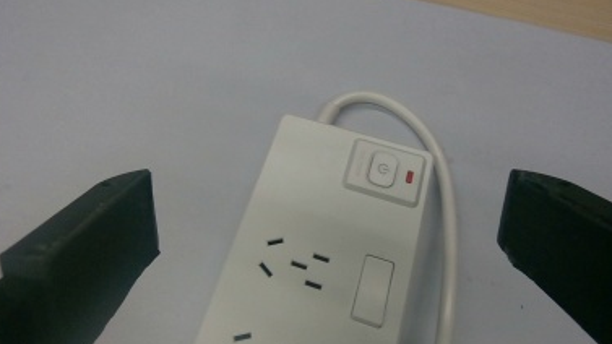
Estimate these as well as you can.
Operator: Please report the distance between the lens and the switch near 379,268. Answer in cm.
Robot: ~16.4 cm
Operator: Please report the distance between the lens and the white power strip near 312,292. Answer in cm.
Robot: ~16.1 cm
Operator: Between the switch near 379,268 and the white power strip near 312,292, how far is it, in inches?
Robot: ~1.3 in
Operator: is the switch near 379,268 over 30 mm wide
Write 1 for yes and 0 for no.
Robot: 0
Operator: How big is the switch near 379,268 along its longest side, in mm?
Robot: ~29 mm
